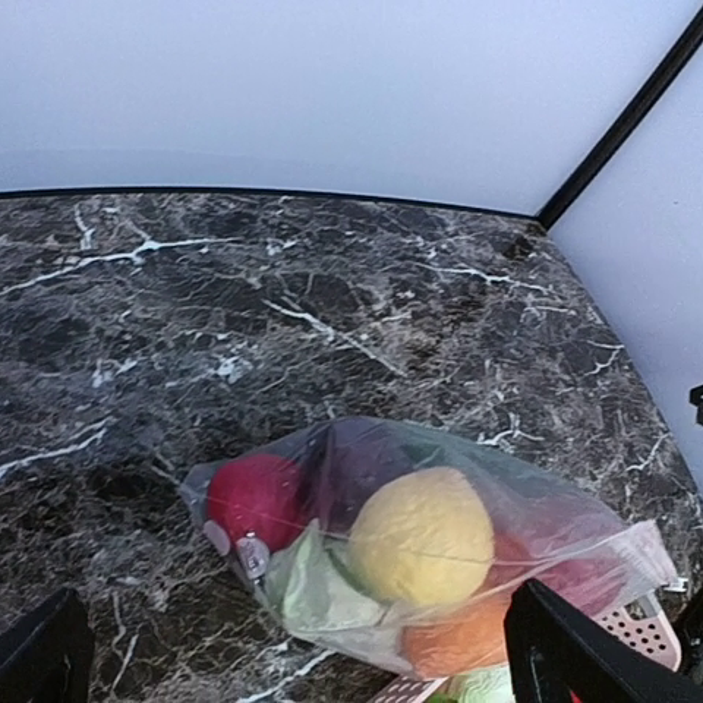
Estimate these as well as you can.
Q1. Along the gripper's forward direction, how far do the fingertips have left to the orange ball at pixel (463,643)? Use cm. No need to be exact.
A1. Around 8 centimetres forward.

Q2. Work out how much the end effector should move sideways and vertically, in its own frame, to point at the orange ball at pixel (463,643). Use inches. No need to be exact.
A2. It's 4 inches to the right and 6 inches down.

